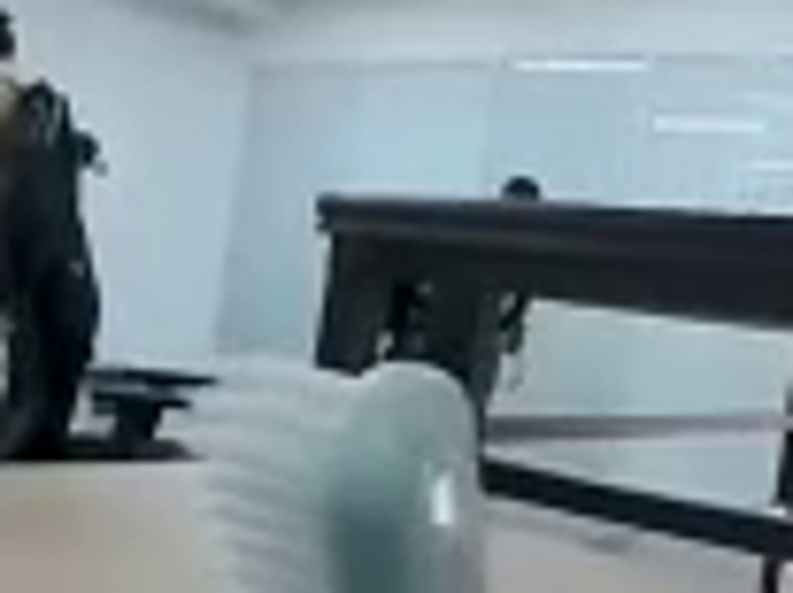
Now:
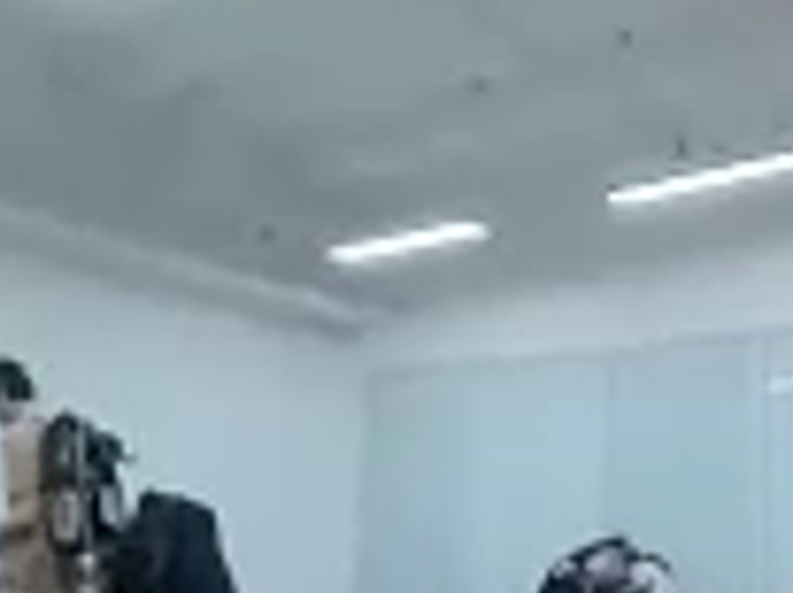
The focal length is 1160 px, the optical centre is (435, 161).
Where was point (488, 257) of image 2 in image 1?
out of view
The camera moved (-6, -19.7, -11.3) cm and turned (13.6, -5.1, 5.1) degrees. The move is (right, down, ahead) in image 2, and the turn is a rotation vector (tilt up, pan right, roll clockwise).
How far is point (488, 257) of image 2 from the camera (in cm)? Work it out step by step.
Match in image 1: out of view, so can't triangulate
Depth by eye ≈ 747.6 cm
